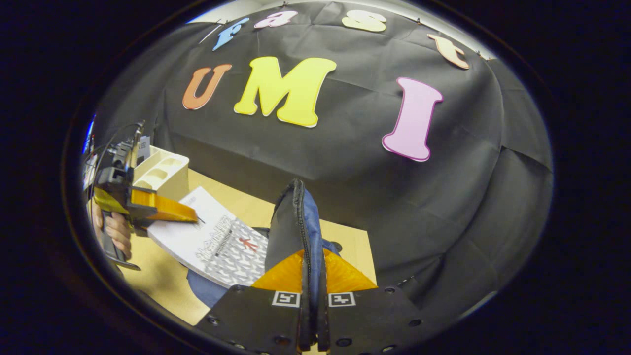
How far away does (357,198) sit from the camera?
0.54m

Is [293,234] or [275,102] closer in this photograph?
[293,234]

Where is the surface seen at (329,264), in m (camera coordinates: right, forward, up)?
(0.013, 0.115, -0.063)

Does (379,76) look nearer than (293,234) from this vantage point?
No

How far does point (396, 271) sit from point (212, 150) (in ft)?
3.43

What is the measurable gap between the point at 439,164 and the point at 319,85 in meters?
0.49

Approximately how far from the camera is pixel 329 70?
38.9 cm

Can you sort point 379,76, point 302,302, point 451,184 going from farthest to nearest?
point 451,184 → point 379,76 → point 302,302

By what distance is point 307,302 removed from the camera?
6.6 cm

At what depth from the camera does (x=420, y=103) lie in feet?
1.11

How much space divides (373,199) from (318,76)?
507 mm

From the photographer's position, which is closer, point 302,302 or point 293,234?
point 302,302

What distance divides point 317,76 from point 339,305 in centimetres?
60.1

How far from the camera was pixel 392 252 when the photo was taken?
574 millimetres

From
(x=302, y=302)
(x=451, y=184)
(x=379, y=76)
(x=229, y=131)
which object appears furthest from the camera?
(x=229, y=131)

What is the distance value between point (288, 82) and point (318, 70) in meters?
0.11

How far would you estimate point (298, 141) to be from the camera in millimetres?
504

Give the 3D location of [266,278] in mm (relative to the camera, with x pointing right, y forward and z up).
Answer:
(-30, 90, -64)

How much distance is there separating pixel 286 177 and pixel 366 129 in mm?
319

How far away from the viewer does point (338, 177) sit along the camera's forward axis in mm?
513

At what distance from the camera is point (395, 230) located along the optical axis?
0.54 m

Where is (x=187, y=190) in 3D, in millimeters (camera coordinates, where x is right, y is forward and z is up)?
(-403, 408, 8)

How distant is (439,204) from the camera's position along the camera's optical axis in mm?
443
